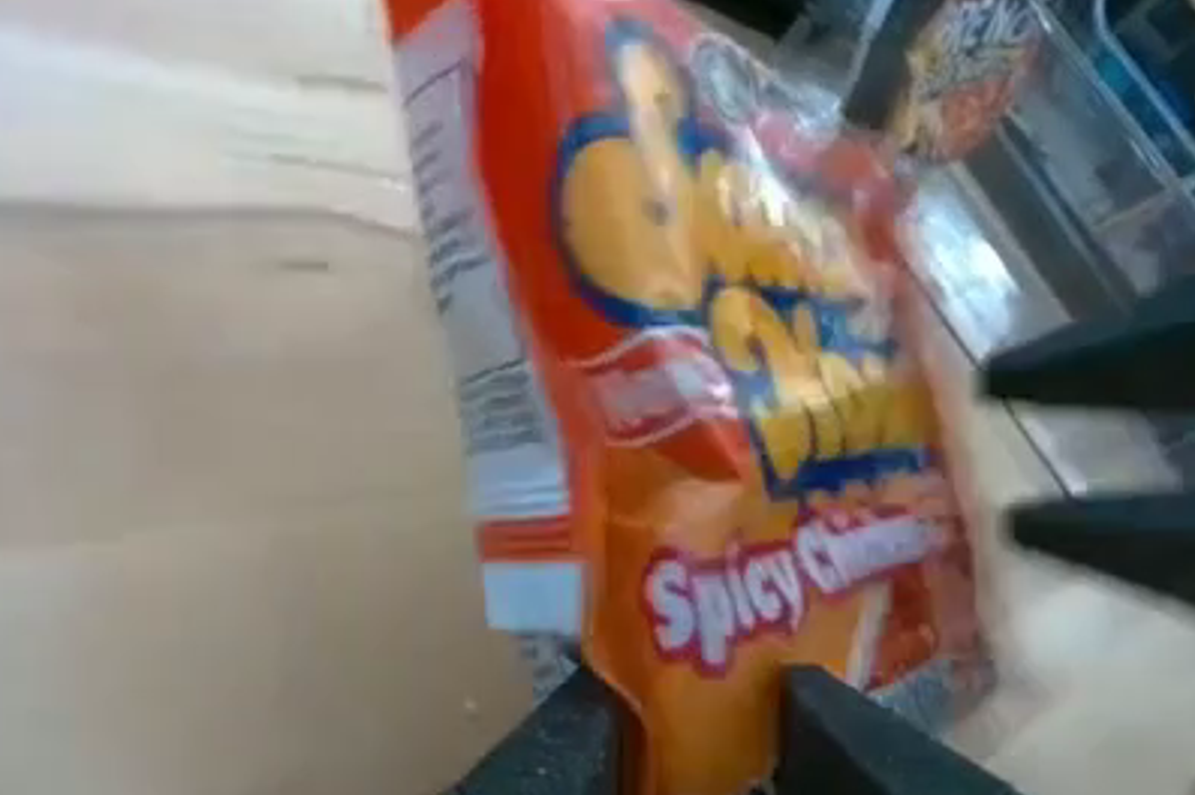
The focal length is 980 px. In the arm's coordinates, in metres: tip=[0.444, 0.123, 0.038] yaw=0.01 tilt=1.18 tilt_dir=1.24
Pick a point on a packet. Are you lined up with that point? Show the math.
Packet: at (723, 377)
Where the gripper would land if it went straight down: (703, 705)
Offset right in the image ≈ -0.012 m (measured parallel to the ground, though from here the point appears right of the landing spot)
Offset up in the image ≈ 0.029 m
Image right, in the arm's axes = (cos(yaw), sin(yaw)) = (cos(0.01), sin(0.01)) = (1.000, 0.010)
Image up, in the arm's axes = (-sin(yaw), cos(yaw)) = (-0.010, 1.000)
Move = offset right × image right + offset up × image up = -0.012 × (1.000, 0.010) + 0.029 × (-0.010, 1.000) = (-0.012, 0.029) m
New position = tip + move = (0.444, 0.123) + (-0.012, 0.029) = (0.432, 0.152) m
Length of the move = √((-0.012)² + 0.029²) = 0.031 m
Lined up (within 0.02 m)? 0.031 ≥ 0.02, so no
